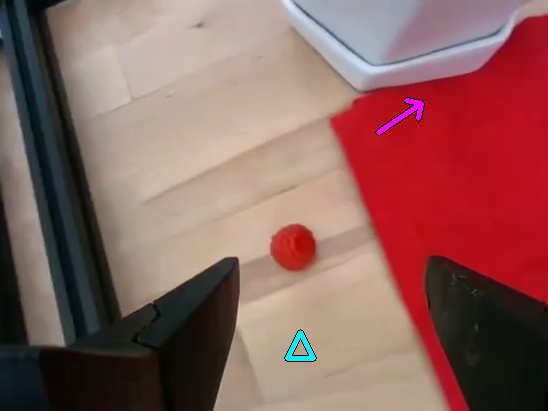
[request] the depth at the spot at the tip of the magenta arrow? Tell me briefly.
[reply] Close to 19.1 cm.
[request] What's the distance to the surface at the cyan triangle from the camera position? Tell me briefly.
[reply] I'd estimate 17.3 cm.
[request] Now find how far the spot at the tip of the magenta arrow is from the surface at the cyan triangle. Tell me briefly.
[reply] approx 13.7 cm
